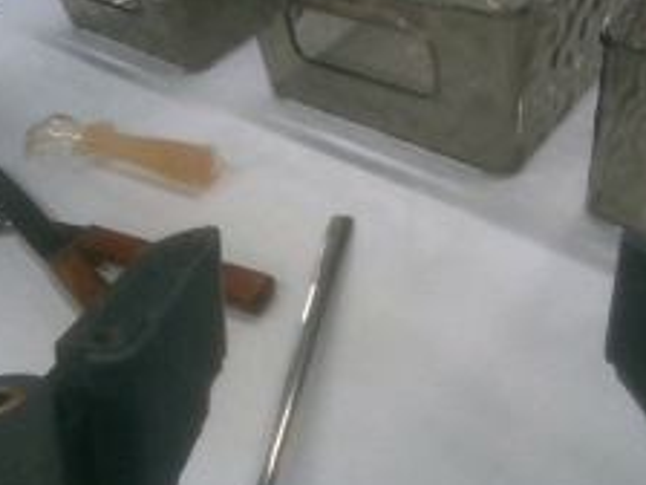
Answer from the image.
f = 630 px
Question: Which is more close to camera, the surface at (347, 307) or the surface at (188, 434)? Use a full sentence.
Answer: Measured from the camera, the closer of the surface at (347, 307) and the surface at (188, 434) is the surface at (188, 434).

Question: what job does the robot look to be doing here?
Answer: maybe sorting utensils into bins

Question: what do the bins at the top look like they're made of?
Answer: They look like translucent smoky grey plastic.

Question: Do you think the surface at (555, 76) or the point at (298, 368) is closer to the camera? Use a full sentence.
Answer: Looking at the surface at (555, 76) and the point at (298, 368), the camera sits closer to the point at (298, 368).

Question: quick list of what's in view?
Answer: plastic bins, metal rod, wood-handled utensils, amber-handled object, gripper fingers

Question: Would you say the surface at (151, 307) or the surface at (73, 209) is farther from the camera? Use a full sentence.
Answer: From the camera's viewpoint, the farther of the surface at (151, 307) and the surface at (73, 209) is the surface at (73, 209).

